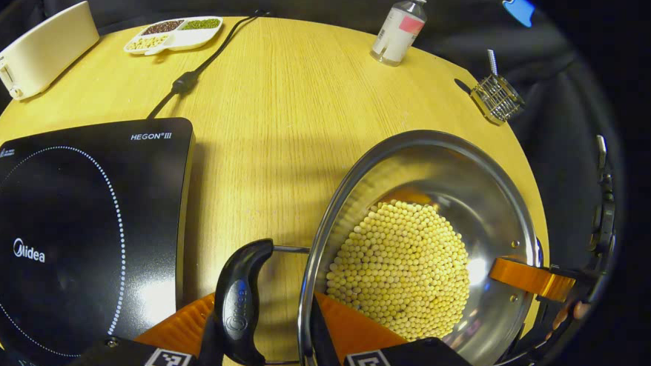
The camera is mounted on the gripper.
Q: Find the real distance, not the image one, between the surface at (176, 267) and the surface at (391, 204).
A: Roughly 18.5 cm in a straight line.
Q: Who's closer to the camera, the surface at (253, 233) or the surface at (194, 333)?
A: Should be the surface at (194, 333).
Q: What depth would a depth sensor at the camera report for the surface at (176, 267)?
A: The camera is 10.6 cm from the surface at (176, 267).
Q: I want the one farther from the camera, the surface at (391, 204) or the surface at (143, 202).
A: The surface at (391, 204), I'd say.
